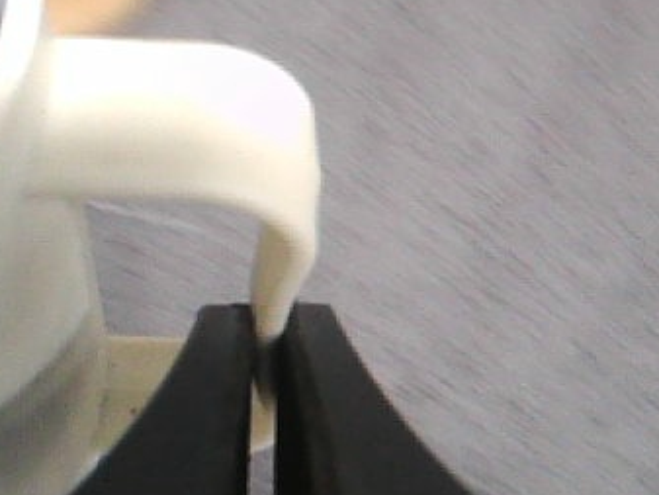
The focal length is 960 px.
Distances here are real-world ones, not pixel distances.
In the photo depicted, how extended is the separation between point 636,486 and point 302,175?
0.670 ft

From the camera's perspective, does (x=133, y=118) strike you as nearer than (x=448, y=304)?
Yes

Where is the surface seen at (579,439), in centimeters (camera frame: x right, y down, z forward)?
(6.7, 5.1, 27.6)

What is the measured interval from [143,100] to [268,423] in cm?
4.9

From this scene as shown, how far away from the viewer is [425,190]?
317 millimetres

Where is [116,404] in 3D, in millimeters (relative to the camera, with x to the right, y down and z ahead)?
(-32, 23, 146)

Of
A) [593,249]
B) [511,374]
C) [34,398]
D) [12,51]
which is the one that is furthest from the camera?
[593,249]

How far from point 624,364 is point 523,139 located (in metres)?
0.086

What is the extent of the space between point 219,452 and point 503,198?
250 mm

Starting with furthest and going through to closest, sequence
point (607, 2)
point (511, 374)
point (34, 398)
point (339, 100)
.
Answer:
point (607, 2) → point (339, 100) → point (511, 374) → point (34, 398)

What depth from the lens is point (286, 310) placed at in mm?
110

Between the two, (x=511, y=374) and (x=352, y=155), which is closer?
(x=511, y=374)

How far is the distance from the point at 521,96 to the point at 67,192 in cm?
28.3

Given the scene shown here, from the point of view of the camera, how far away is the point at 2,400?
0.100 m

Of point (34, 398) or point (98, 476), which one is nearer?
point (98, 476)

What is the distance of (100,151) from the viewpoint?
8.6cm

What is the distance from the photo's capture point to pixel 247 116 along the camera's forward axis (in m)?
0.092

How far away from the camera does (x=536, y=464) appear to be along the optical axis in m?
0.269

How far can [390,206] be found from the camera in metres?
0.311

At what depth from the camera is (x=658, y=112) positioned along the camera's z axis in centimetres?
35.6

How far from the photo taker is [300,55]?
1.131ft

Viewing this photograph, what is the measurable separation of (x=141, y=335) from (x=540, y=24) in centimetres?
20.3

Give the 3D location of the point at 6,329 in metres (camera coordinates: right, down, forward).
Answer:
(-0.031, 0.008, 0.092)
